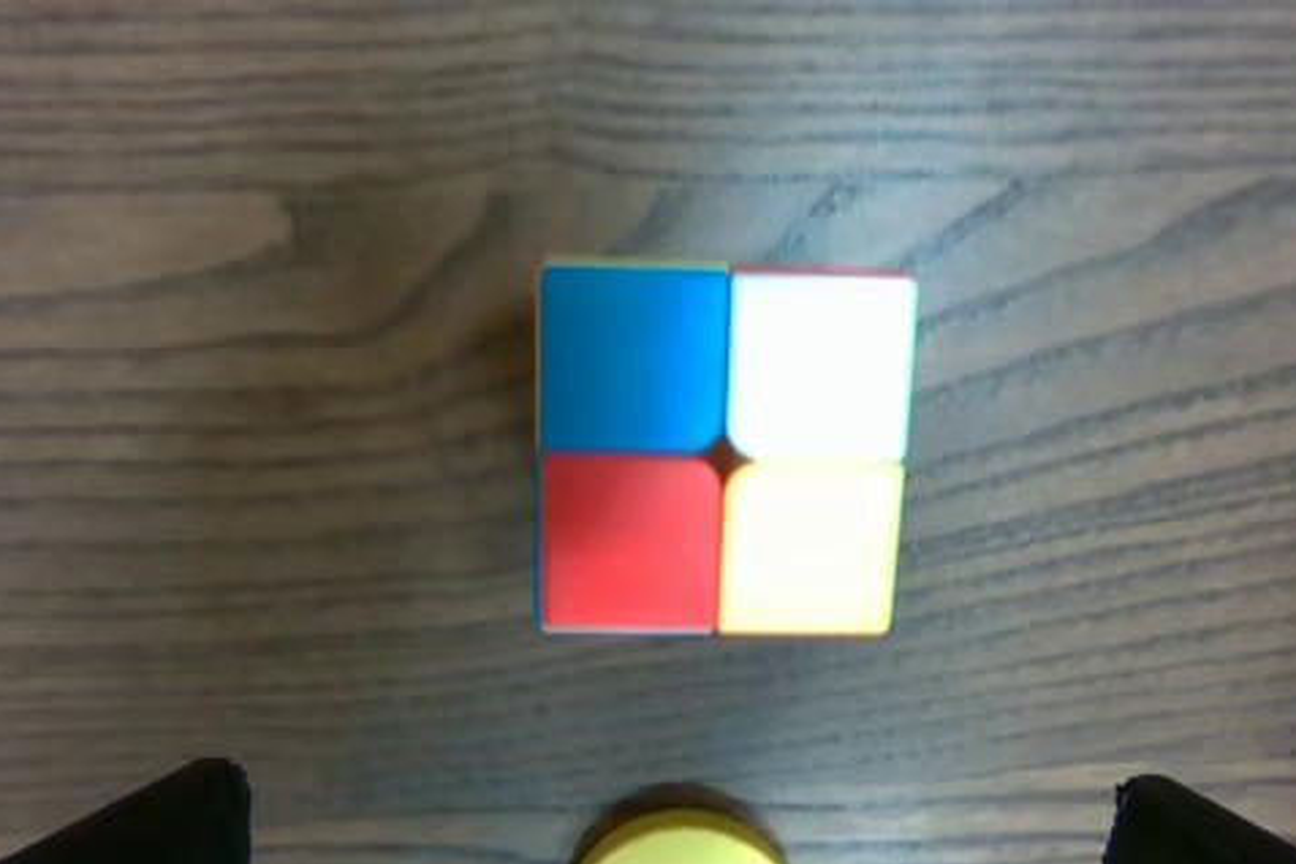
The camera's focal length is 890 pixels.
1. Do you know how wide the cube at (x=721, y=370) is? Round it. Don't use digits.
Five centimetres.
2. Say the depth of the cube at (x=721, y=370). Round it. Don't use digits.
Twelve centimetres.
